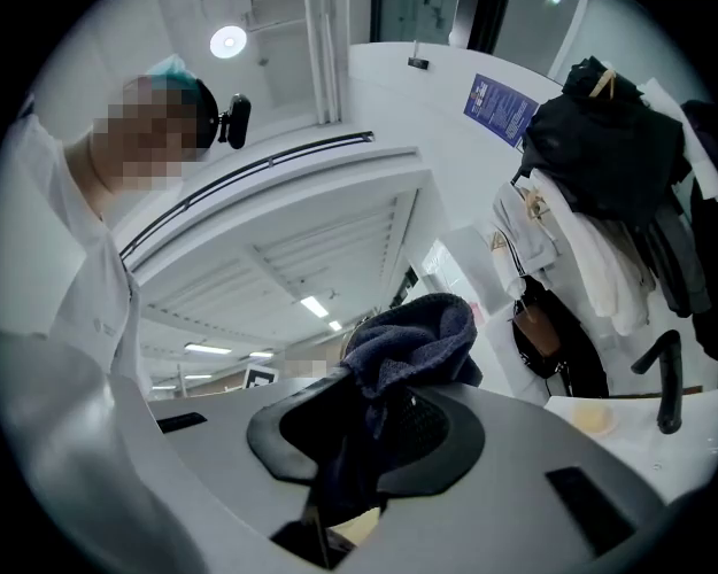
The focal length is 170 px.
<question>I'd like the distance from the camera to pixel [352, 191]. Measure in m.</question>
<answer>Approximately 1.345 m.</answer>
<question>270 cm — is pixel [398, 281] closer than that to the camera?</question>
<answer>No.</answer>
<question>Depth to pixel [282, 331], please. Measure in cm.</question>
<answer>I'd estimate 439.9 cm.</answer>
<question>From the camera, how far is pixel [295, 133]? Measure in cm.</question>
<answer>228.3 cm, roughly.</answer>
